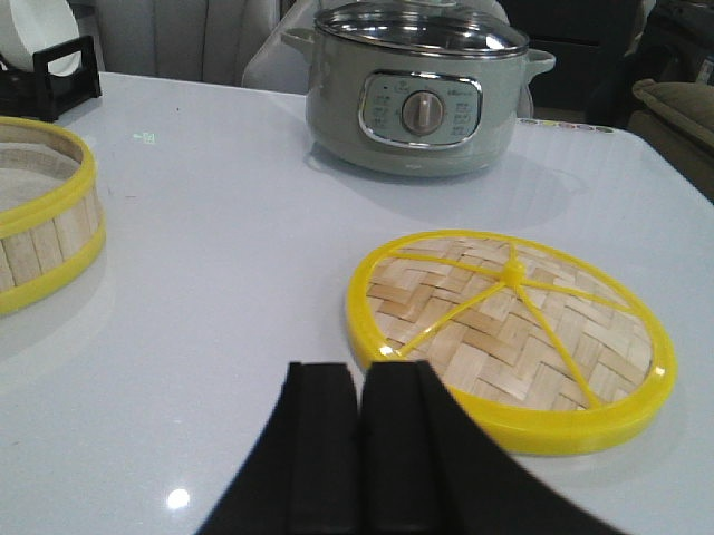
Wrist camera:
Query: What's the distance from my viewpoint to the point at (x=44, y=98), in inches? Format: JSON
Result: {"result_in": 25.2}
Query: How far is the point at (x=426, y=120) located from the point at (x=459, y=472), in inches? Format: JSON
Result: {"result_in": 19.3}
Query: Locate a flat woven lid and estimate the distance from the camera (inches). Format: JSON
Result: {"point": [508, 336], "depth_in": 13.3}
